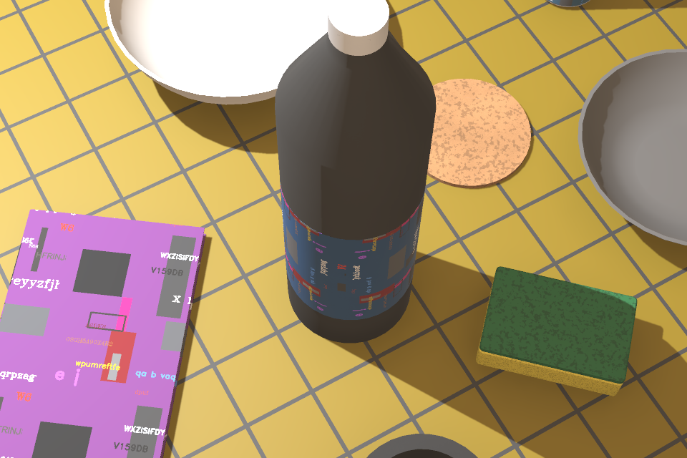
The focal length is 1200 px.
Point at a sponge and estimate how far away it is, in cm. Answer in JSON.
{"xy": [557, 330], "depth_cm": 81.2}
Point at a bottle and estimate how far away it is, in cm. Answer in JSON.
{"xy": [353, 173], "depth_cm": 63.5}
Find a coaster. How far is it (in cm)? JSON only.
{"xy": [476, 134], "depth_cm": 91.7}
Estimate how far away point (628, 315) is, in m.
0.82
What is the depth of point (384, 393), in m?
0.82
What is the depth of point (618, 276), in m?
0.86
